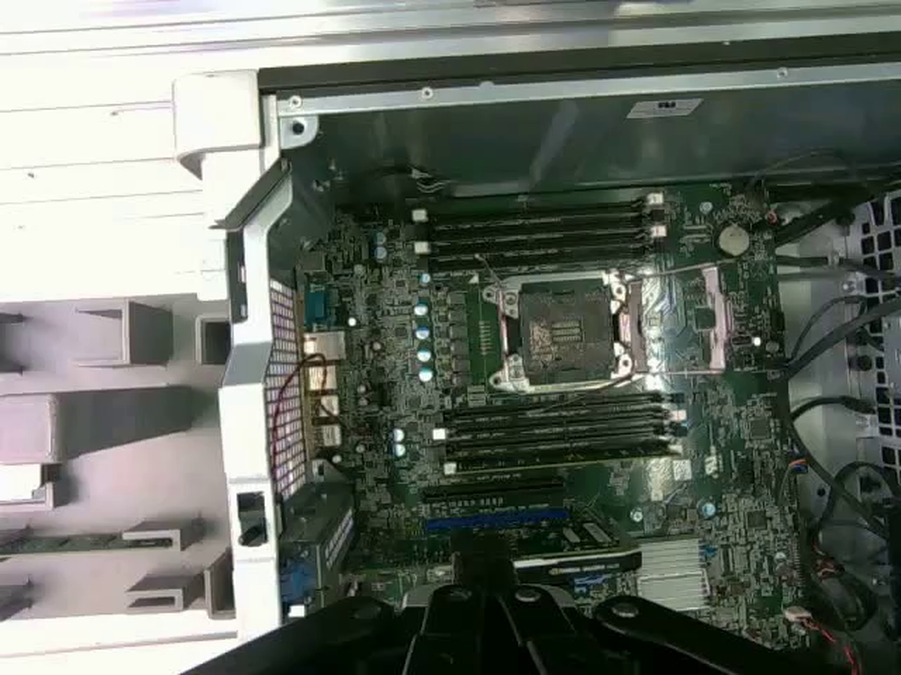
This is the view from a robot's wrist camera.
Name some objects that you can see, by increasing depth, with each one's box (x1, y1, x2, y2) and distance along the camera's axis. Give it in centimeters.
black cable: [781, 297, 901, 382]; 29.4 cm
blue expansion slot: [425, 508, 570, 532]; 35.2 cm
black RAM slot: [421, 477, 566, 503]; 35.4 cm
black RAM slot: [445, 440, 673, 474]; 35.5 cm
black RAM slot: [448, 416, 666, 444]; 35.5 cm
black RAM slot: [445, 426, 666, 458]; 35.6 cm
black cable: [776, 380, 887, 539]; 35.6 cm
black RAM slot: [450, 406, 670, 436]; 35.7 cm
black RAM slot: [445, 391, 681, 422]; 35.7 cm
green computer motherboard: [304, 184, 802, 647]; 35.8 cm
black RAM slot: [429, 243, 649, 274]; 35.9 cm
black RAM slot: [432, 232, 646, 259]; 36.0 cm
black RAM slot: [429, 219, 645, 246]; 36.0 cm
black RAM slot: [429, 202, 643, 229]; 36.1 cm
black cable: [791, 395, 876, 420]; 37.0 cm
black cable: [776, 255, 898, 281]; 37.8 cm

